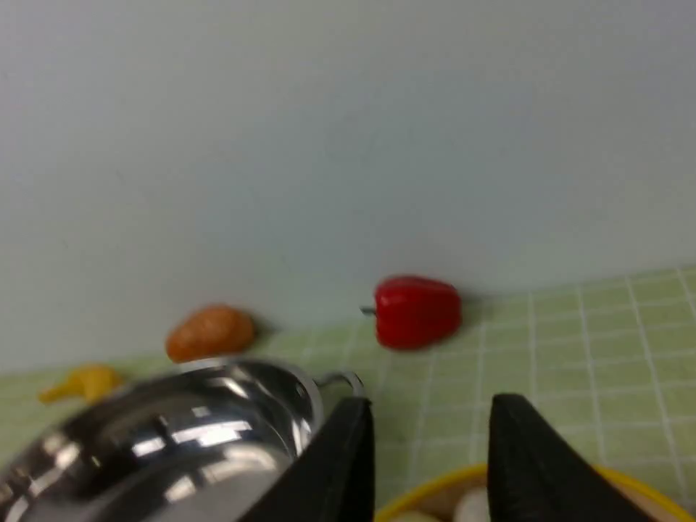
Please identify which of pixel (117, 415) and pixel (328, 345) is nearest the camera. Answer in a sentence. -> Pixel (117, 415) is nearer.
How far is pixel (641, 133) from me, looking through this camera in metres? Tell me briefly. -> Roughly 0.574 meters from the viewpoint.
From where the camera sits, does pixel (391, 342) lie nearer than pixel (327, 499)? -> nope
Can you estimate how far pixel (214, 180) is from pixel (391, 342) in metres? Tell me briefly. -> Just about 0.242 meters.
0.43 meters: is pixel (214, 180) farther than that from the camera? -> yep
